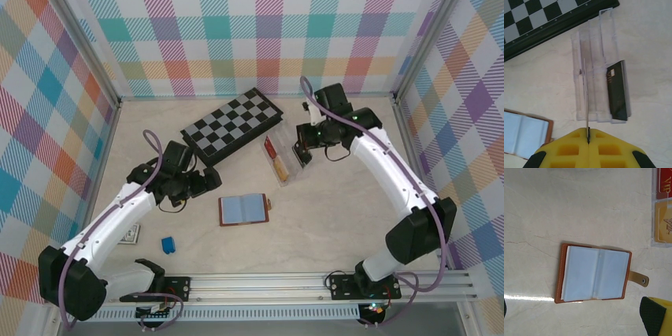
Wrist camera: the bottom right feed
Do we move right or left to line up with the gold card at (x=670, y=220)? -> Right.
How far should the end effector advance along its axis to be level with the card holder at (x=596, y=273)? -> 14.5 centimeters.
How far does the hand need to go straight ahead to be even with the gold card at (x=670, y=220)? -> 21.2 centimeters.
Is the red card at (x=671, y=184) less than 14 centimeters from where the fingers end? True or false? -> False.
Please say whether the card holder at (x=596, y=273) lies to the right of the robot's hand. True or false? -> True.
